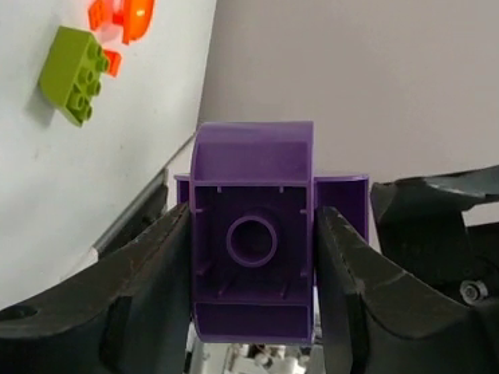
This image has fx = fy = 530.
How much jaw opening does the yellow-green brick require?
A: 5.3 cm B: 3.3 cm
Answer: B
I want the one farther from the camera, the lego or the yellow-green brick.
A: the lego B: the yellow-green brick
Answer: B
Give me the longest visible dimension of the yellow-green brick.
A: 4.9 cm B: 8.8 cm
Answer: A
